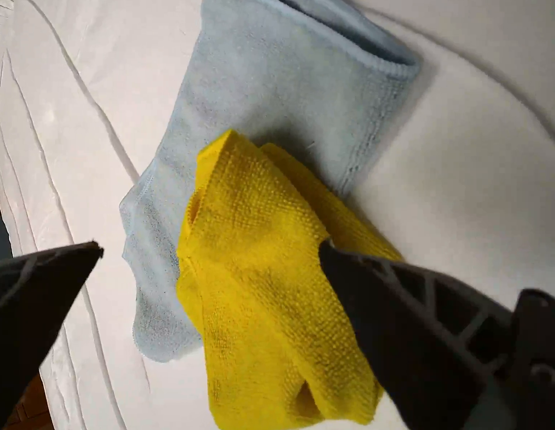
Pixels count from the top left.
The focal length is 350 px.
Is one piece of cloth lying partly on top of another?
Yes, one cloth is lying partly over the other.
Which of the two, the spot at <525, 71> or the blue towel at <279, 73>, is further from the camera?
That would be the blue towel at <279, 73>.
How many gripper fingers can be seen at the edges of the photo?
Two
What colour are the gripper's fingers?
Black
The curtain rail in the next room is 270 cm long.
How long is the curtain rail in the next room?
The curtain rail in the next room is 270 cm long.
